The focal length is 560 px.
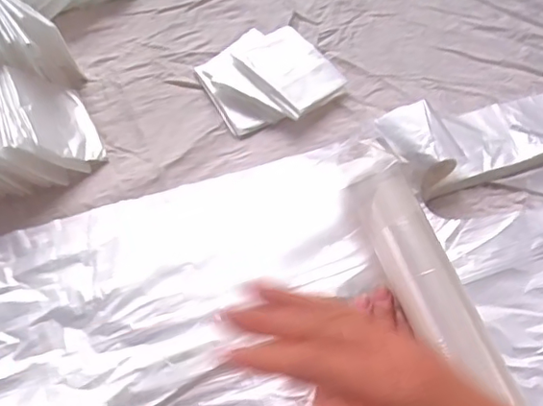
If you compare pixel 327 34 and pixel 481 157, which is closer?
pixel 481 157

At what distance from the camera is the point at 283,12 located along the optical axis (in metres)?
0.54

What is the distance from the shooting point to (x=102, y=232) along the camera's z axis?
1.286 ft

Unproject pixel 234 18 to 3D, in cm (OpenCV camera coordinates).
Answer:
(-3.5, -17.5, 53.5)

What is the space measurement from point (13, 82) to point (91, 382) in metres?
0.23

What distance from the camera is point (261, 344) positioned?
241 millimetres

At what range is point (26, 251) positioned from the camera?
14.99 inches

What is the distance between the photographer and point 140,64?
503mm

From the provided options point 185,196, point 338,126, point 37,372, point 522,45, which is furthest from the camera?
point 522,45

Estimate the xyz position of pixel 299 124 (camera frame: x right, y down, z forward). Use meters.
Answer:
(0.023, -0.064, 0.460)

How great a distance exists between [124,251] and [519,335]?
264 millimetres

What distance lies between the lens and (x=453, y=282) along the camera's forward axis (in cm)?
33.9

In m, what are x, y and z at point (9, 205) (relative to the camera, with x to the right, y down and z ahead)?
(-0.194, 0.002, 0.418)

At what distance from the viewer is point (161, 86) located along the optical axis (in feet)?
1.59

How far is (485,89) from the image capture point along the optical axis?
1.580 ft

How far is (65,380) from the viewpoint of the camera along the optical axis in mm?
332

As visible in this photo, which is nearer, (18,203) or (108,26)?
(18,203)

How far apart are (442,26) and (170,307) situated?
1.212ft

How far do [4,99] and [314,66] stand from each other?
245 mm

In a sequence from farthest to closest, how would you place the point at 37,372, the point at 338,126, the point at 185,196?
1. the point at 338,126
2. the point at 185,196
3. the point at 37,372

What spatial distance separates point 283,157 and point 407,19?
210 mm

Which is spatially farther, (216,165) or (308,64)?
(308,64)

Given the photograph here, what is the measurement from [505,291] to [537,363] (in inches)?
1.93
